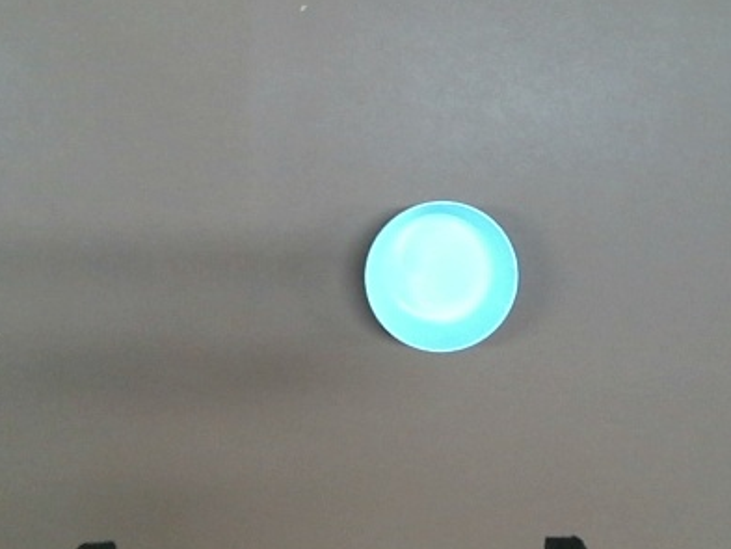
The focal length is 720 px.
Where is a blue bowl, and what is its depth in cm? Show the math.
Position in the image: (439, 278)
Edges: (386, 331), (496, 222)
Size in pixels = sqrt((496 - 386)^2 + (331 - 222)^2) = 155 px
True size ≈ 12.5 cm
Distance = focal length * true size / size in pixels = 720 * 12.5 / 155 = 58.1 cm
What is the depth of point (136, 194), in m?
0.597
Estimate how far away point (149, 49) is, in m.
0.576
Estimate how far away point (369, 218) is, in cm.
59.9
